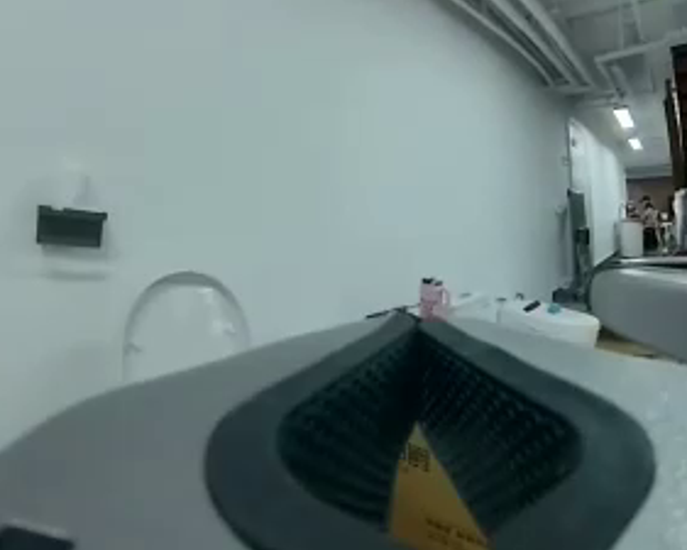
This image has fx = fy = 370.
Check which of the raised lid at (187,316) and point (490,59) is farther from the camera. point (490,59)
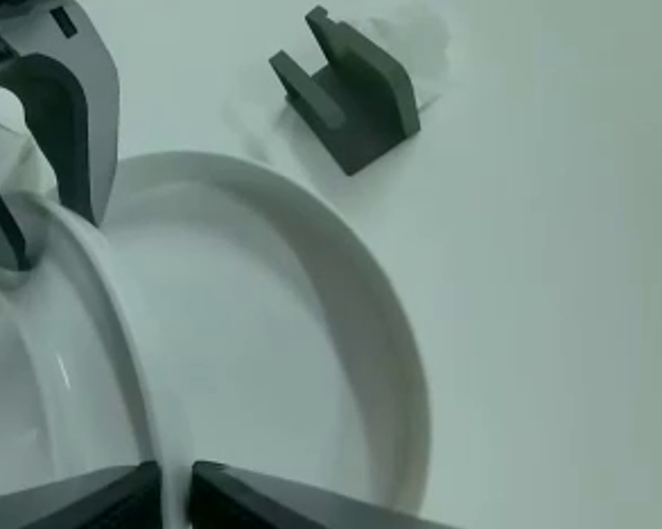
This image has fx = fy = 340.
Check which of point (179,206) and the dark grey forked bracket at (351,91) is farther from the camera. the dark grey forked bracket at (351,91)
